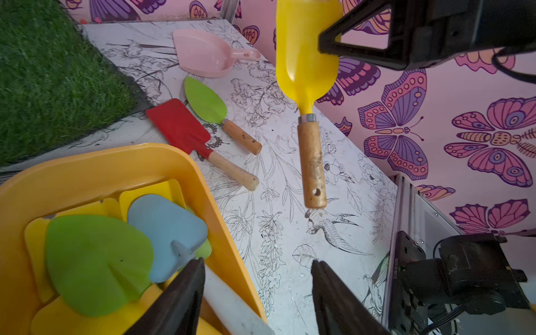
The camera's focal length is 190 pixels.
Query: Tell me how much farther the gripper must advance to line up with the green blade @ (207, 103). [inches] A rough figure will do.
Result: 12 inches
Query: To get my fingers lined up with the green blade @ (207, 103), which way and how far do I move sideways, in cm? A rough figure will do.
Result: left by 10 centimetres
